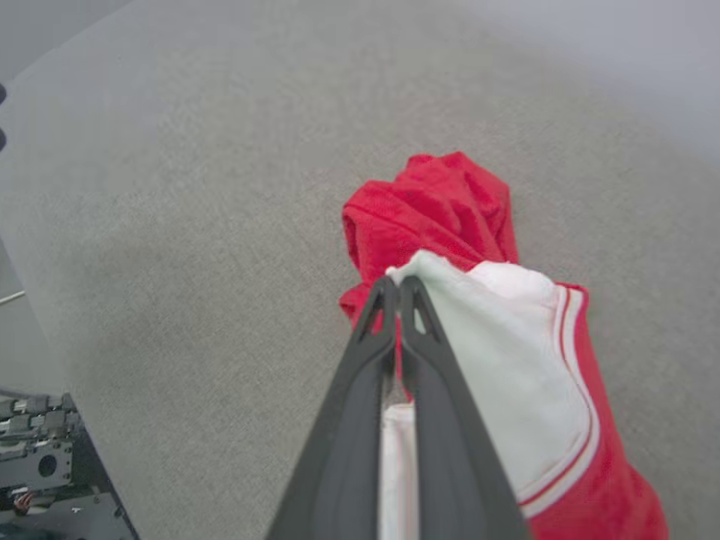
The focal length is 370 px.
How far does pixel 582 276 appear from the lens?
9.55 inches

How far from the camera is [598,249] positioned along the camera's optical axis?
249 millimetres

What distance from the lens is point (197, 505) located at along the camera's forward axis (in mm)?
237

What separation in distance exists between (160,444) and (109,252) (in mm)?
161

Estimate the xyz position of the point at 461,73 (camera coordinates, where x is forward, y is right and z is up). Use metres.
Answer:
(0.340, 0.098, 0.189)

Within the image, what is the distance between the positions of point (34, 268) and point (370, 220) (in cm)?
31.4

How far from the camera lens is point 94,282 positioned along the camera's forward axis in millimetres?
309

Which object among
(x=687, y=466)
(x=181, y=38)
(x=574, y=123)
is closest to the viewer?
(x=687, y=466)

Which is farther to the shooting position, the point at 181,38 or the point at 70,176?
the point at 181,38

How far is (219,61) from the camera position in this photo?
37.9cm

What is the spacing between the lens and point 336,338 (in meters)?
0.250

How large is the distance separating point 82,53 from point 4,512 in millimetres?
537

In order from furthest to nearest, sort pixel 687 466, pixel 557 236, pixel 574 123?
1. pixel 574 123
2. pixel 557 236
3. pixel 687 466

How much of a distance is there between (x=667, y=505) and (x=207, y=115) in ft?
1.479

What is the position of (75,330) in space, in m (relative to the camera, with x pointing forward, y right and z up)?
(0.300, -0.221, -0.047)

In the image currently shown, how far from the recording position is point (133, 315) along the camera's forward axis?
29.1 centimetres

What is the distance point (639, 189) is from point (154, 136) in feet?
1.386

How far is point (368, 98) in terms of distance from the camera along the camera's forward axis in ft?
1.090

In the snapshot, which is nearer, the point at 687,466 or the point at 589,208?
the point at 687,466

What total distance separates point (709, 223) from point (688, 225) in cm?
2.0

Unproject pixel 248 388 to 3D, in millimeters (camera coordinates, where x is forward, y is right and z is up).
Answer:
(251, -74, -79)

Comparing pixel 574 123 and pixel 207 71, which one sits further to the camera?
pixel 207 71

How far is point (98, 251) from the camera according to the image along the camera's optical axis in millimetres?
318
